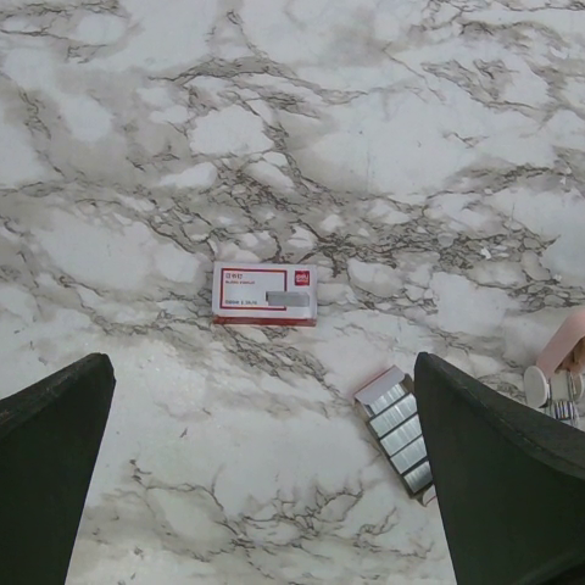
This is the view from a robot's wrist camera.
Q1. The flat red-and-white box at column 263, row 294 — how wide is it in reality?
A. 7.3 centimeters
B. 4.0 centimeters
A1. B

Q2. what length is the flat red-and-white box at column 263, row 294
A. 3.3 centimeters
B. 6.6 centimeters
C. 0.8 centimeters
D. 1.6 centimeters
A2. B

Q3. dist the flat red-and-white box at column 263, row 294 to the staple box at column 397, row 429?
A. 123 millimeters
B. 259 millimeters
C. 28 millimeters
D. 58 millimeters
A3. A

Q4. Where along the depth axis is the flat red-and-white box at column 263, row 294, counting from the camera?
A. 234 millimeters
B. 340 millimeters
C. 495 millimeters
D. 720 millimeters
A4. B

